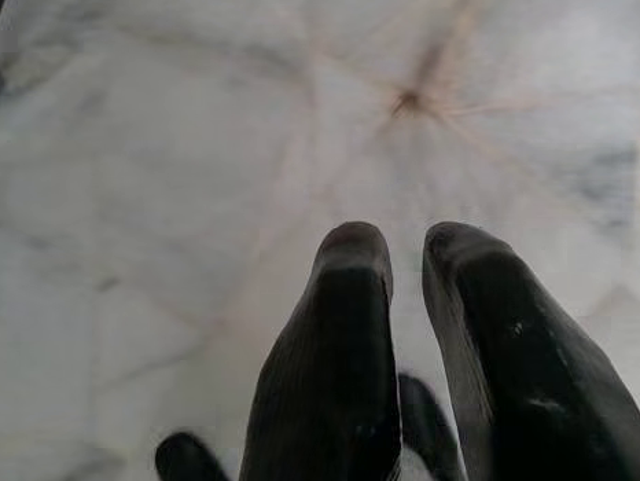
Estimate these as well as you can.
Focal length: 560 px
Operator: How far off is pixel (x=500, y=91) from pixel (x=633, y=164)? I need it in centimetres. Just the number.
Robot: 17.1
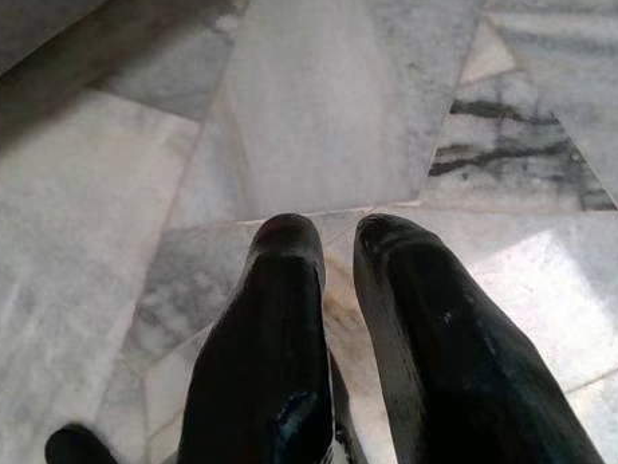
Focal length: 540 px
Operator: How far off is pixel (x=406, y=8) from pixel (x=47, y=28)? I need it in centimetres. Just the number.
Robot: 44.2
